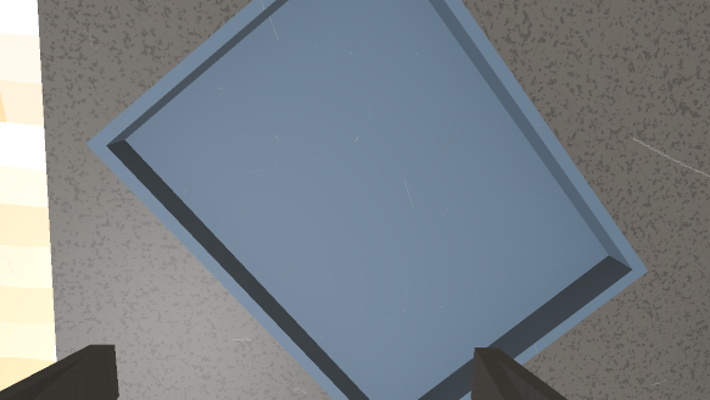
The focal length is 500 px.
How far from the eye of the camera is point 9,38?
15.0 centimetres

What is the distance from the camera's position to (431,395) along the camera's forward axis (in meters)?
0.181

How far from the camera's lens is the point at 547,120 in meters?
0.166

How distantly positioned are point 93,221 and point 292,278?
2.66 inches

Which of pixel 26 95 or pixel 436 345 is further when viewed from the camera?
pixel 436 345

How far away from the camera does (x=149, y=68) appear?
15.4cm

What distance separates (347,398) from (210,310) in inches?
2.19

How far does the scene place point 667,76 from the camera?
16.6 centimetres

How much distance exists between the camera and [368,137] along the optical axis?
161mm

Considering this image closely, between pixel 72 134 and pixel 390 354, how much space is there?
12.8 cm

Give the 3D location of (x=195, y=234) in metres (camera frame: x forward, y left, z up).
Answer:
(0.152, 0.048, -0.011)

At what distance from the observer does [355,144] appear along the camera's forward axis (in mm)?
161

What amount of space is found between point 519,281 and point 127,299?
0.446ft

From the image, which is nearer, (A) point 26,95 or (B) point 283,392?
(A) point 26,95

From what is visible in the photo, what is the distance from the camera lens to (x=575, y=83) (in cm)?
16.4

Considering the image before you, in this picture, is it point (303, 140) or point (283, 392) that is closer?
point (303, 140)

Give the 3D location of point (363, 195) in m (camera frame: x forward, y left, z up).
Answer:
(0.165, -0.003, 0.001)

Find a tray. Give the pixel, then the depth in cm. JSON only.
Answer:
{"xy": [372, 188], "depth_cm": 16.5}
